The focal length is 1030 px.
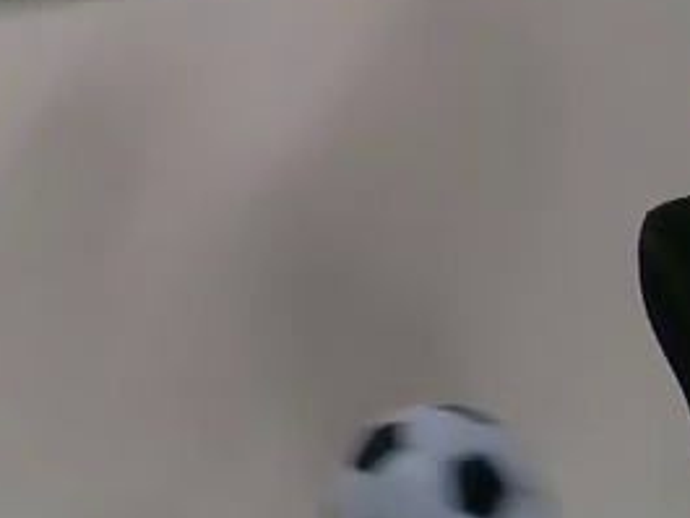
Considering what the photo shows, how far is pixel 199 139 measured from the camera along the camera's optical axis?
0.460 ft

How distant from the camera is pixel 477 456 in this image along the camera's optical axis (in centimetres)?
11.5

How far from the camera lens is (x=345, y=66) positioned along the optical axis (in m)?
0.146

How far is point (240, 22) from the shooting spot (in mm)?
147

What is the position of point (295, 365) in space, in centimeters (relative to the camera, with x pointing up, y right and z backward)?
(-1.3, -0.6, -12.5)

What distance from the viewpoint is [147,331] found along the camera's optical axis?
0.127 meters

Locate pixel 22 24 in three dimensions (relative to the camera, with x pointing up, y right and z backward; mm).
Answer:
(34, -47, -143)

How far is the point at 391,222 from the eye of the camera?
0.445 feet

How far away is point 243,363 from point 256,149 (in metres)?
0.031

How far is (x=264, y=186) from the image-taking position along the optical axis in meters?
0.138

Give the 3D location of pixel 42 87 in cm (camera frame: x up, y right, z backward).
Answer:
(2.4, -4.3, -14.1)

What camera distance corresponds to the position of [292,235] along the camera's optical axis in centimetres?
13.5

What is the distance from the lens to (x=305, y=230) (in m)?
0.135

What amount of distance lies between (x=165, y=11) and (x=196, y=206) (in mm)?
32
